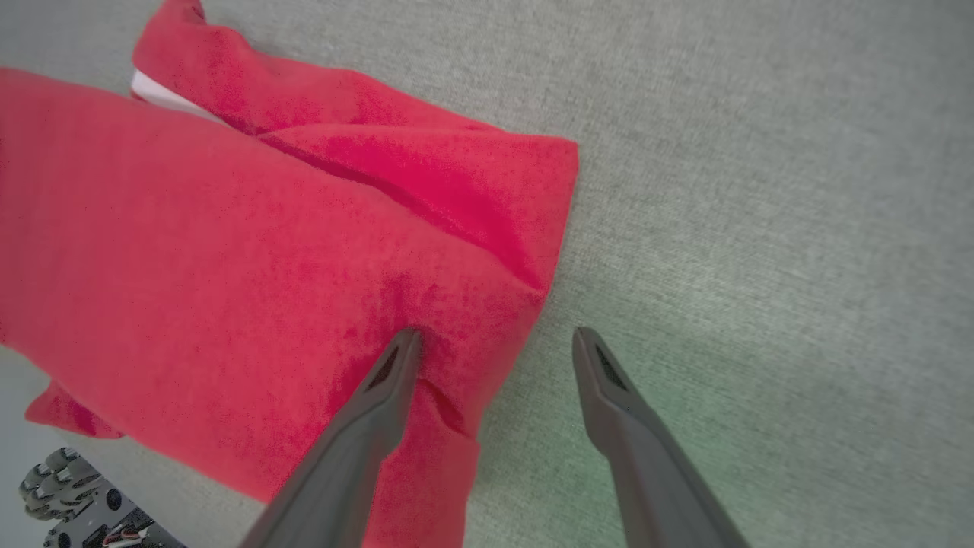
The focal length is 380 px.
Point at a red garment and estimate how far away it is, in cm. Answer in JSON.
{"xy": [228, 266], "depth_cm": 11.1}
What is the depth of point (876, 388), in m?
0.111
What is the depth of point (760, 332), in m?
0.118
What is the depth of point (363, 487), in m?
0.068
